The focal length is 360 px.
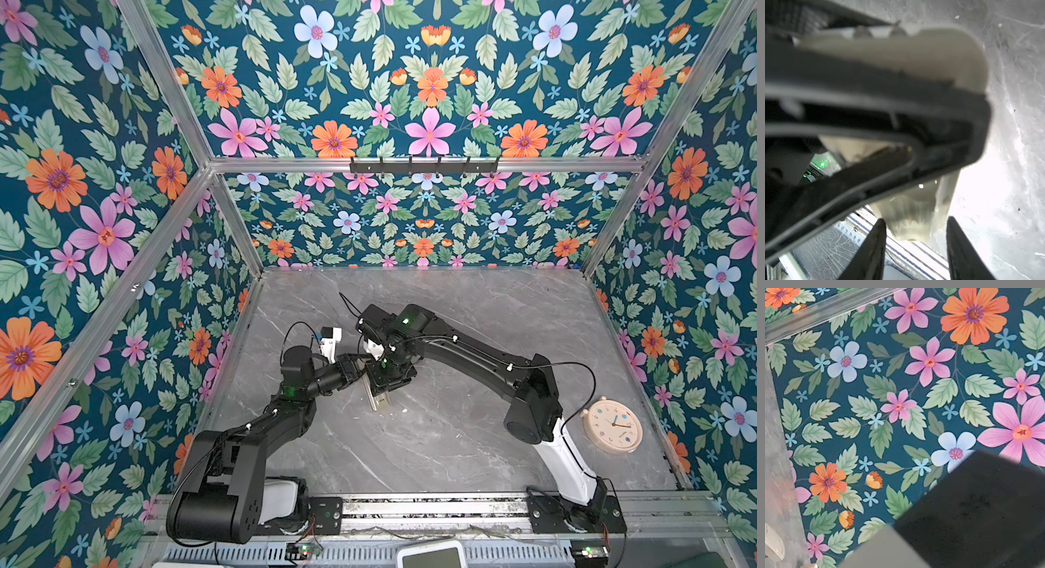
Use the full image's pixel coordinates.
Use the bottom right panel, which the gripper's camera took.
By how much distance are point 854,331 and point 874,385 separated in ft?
0.429

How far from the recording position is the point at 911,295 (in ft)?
2.947

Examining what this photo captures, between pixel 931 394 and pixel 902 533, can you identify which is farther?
pixel 931 394

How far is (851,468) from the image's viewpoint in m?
0.843

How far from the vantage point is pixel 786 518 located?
2.080ft

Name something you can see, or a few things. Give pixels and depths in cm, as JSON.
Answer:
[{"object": "floral wall", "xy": [1026, 349], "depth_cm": 88.2}]

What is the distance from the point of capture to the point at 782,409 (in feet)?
2.816

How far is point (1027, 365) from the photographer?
877 millimetres

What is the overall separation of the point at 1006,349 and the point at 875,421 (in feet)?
0.897

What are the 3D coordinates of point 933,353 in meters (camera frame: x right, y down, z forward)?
(0.047, -0.145, 0.880)

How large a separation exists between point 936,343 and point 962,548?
2.738 ft

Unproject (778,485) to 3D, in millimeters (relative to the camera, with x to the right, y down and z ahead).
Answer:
(-223, 97, 639)

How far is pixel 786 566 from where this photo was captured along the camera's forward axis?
572 millimetres

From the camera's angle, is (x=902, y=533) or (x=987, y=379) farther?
(x=987, y=379)

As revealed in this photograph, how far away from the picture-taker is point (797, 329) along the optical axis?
862mm

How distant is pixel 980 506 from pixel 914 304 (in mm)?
861

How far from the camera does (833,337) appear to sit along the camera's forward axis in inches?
34.82

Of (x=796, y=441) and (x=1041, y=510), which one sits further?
(x=796, y=441)
